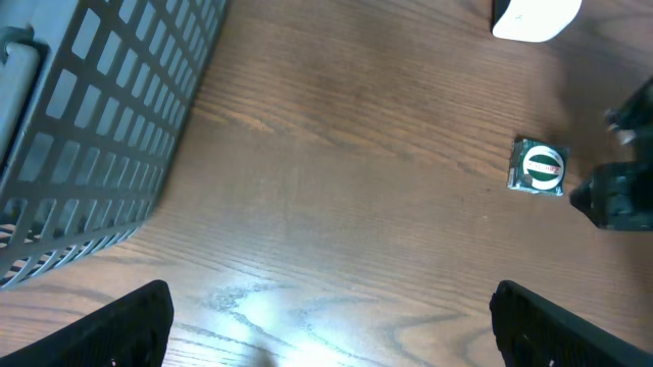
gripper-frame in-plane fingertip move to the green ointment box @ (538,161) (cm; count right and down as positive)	+27.8, +9.4
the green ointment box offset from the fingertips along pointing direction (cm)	33.6
